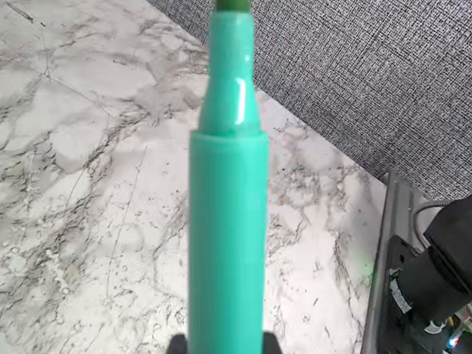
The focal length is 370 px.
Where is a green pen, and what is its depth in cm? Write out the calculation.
Location: (211, 332)
Edges: (189, 217), (266, 218)
Apparent size = √((266 - 189)² + (218 - 217)²) = 77 px
True size ≈ 1.5 cm
Distance from the camera = focal length × true size / apparent size = 370 × 1.5 / 77 = 7.2 cm
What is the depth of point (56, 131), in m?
0.374
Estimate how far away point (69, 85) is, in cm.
43.5
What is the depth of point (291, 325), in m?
0.338
